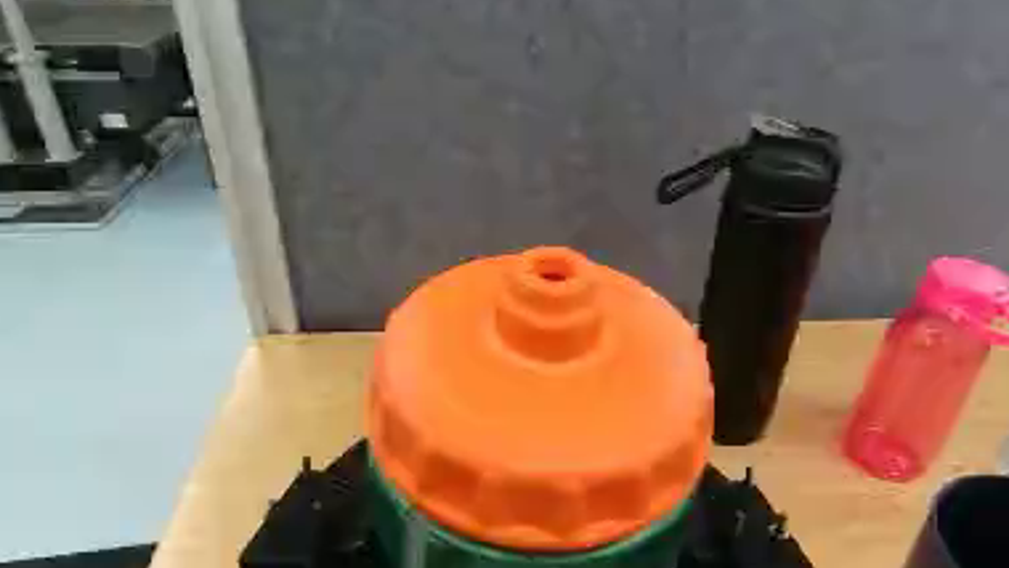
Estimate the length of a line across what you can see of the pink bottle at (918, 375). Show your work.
Physical span ≈ 17.8 cm
Edge pixels: (848, 456), (1008, 275)
Apparent span = √((1008 − 848)² + (456 − 275)²) = 242 px
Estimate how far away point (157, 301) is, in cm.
197.3
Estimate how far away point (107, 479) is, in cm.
138.3
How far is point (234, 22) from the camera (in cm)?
48.4
